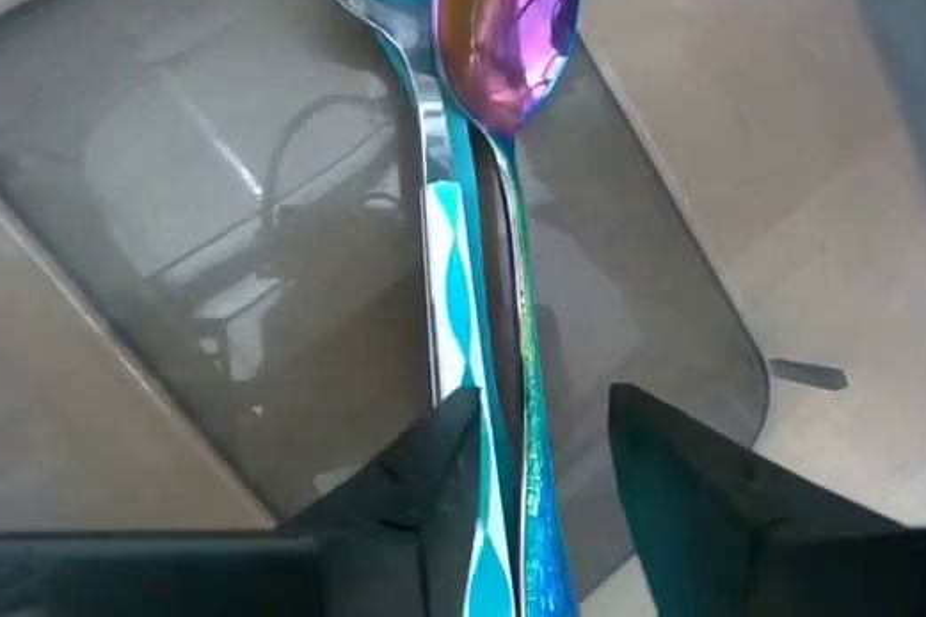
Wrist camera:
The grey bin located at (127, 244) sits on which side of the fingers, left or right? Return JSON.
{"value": "left"}
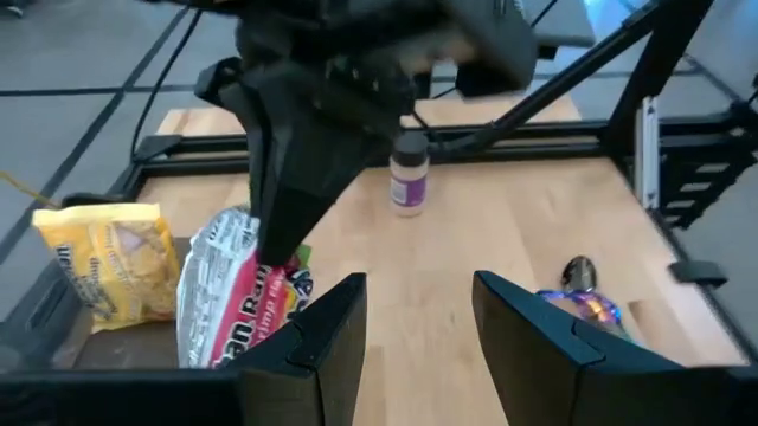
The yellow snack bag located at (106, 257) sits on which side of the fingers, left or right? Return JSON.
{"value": "left"}
